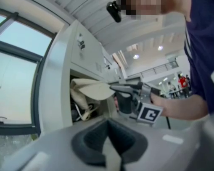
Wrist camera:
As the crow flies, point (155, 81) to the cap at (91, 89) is 6.74 m.
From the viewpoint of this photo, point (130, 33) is 1.41 m away.
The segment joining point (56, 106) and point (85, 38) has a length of 0.43 m.
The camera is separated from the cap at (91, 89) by 0.22 m.
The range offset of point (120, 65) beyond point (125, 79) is 5.46 m.
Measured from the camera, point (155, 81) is 5.10 m away.
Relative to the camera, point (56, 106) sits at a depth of 0.15 m.
